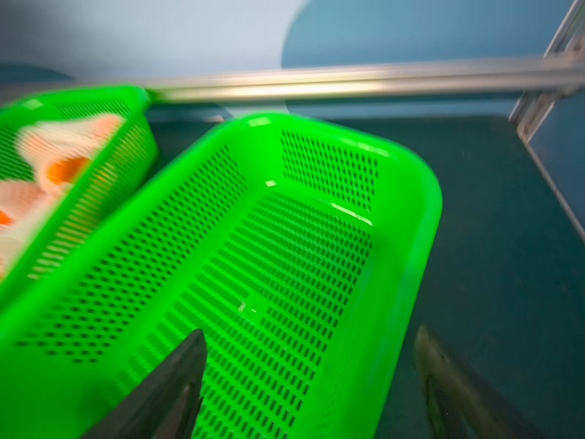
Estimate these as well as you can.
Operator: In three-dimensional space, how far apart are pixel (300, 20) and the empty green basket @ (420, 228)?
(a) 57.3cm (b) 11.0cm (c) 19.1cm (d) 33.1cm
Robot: d
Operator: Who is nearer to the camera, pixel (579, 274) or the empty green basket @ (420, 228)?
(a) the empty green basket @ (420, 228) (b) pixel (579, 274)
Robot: a
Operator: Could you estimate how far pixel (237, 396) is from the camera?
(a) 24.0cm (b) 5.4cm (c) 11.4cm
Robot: a
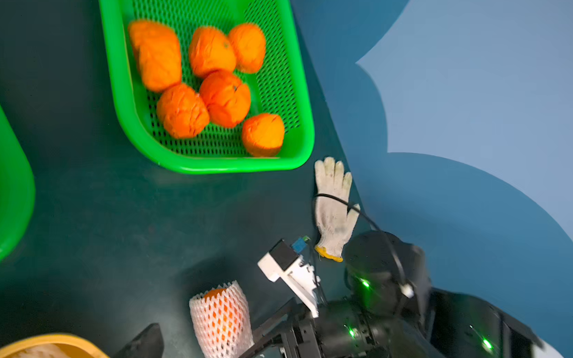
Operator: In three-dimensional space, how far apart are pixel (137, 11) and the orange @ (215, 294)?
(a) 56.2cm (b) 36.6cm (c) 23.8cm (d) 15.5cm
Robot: b
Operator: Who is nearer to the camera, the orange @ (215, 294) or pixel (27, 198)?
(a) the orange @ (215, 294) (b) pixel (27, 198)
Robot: b
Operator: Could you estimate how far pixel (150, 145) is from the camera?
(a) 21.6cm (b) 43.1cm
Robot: a
